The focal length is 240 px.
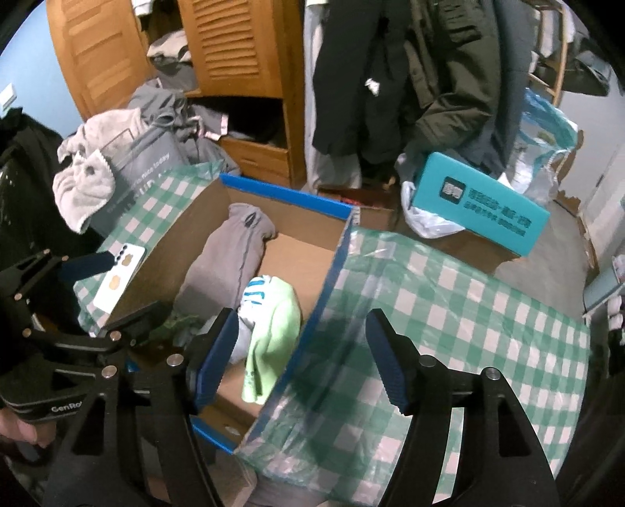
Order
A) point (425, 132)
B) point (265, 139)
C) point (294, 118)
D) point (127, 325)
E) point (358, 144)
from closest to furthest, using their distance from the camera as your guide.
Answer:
point (127, 325)
point (425, 132)
point (358, 144)
point (294, 118)
point (265, 139)

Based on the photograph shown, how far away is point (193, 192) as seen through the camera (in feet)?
1.618

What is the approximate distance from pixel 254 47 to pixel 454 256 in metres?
0.808

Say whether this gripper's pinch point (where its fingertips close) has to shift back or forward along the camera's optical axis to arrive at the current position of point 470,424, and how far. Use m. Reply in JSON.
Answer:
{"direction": "back", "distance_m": 0.078}

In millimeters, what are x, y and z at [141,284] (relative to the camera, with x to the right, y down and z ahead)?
(-218, 43, 273)

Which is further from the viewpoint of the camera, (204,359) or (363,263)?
(363,263)

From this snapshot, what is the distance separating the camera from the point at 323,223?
33.9 centimetres

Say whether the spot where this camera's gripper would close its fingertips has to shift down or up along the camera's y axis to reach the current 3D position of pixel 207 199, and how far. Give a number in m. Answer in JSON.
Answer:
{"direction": "up", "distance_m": 0.119}

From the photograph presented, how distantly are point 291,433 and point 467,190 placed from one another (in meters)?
0.532

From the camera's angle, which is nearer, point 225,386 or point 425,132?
point 225,386

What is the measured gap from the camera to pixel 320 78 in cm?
44.9

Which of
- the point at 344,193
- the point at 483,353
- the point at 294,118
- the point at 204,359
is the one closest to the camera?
the point at 204,359

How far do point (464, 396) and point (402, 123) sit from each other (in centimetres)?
60.9

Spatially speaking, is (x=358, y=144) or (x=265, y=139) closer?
(x=358, y=144)

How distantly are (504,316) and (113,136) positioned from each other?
1027mm

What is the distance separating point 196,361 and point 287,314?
220 mm

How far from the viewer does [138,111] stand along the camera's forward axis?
543mm

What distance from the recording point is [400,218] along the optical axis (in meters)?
0.692

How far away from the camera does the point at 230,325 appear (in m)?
0.103

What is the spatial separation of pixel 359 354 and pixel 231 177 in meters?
0.315

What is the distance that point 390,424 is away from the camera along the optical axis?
0.239 metres

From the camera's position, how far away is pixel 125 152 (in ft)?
1.422

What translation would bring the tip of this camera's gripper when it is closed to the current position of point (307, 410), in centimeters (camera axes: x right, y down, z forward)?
(0.5, 15.8, 12.2)

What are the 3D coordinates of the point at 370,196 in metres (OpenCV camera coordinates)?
(0.227, -0.187, 0.778)

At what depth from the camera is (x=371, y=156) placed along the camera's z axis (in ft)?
1.787

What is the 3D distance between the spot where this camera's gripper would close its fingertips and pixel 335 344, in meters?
0.194

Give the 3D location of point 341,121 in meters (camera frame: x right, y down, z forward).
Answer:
(0.089, -0.303, 0.496)
